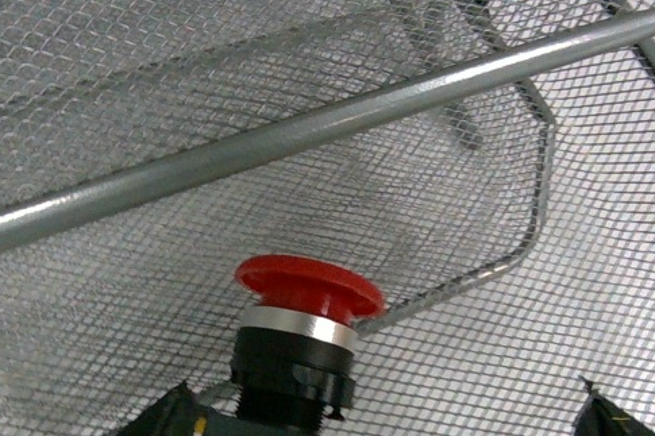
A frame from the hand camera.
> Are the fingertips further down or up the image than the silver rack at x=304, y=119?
The fingertips are further down in the image.
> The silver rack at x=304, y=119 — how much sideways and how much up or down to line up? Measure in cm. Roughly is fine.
2 centimetres left and 4 centimetres up in the end effector's frame.
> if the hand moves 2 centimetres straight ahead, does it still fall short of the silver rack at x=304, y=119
yes
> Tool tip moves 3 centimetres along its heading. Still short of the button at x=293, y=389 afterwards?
no
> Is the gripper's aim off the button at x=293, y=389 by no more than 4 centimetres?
yes
